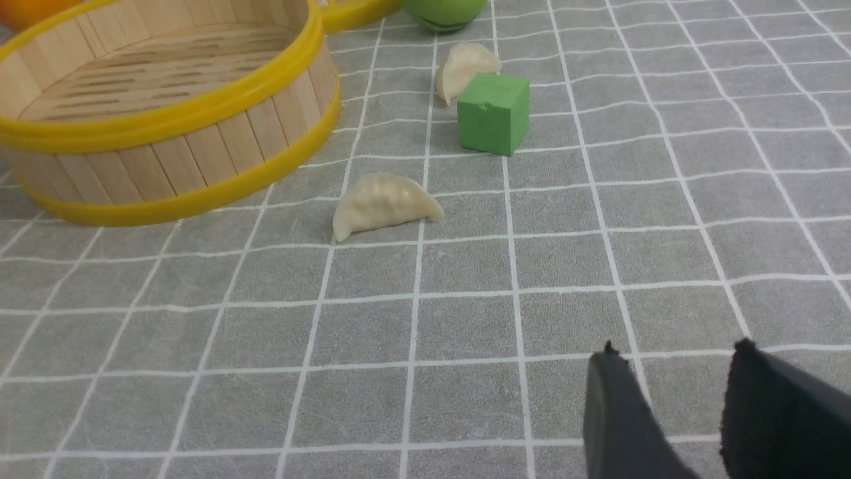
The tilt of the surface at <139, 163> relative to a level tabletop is 87 deg.
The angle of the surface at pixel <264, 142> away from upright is 2 deg.
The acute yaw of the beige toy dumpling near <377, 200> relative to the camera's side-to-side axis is 9 deg.
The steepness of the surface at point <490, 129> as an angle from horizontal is 89 deg.
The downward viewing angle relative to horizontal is 42 deg.
